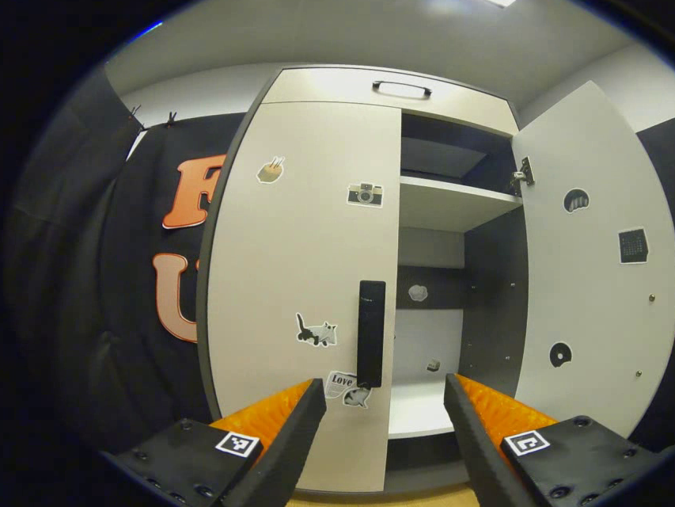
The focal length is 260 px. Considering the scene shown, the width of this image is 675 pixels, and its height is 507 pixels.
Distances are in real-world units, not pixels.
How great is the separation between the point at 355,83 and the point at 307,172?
10.33 inches

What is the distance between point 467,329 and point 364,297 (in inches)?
17.76

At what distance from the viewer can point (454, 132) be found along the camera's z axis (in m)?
0.41

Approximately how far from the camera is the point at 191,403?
683mm

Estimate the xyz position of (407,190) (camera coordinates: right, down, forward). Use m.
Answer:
(0.113, -0.121, 0.400)

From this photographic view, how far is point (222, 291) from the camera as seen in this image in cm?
31.4

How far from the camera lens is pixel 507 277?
16.12 inches

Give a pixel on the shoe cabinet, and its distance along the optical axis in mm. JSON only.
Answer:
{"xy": [383, 91], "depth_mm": 389}

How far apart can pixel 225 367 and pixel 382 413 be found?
23.1 cm

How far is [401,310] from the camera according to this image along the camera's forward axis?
2.039 ft

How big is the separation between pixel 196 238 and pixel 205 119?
2.102 feet

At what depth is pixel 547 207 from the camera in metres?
0.29

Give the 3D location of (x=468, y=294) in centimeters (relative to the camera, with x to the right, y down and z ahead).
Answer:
(33.5, 11.9, 57.9)

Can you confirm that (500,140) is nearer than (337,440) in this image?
No

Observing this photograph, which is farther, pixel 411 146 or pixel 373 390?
pixel 411 146

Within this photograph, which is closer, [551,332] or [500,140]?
[551,332]

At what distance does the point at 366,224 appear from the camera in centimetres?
33.0

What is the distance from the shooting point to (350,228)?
1.080 feet
